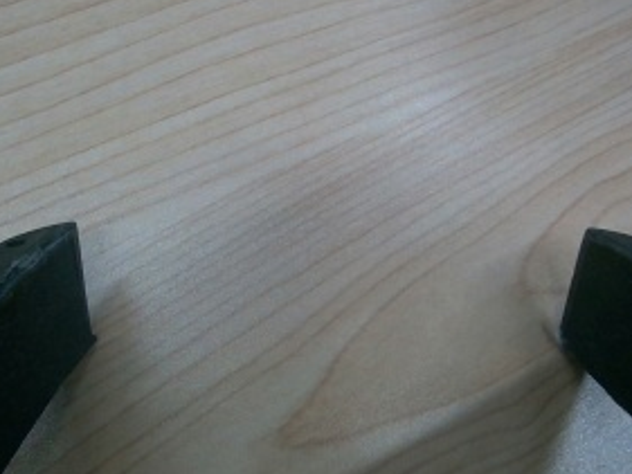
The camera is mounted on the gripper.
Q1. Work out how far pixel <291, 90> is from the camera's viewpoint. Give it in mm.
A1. 121

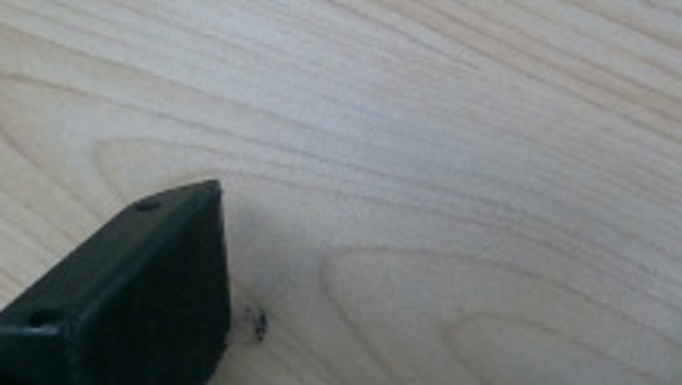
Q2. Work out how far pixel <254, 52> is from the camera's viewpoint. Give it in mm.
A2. 130

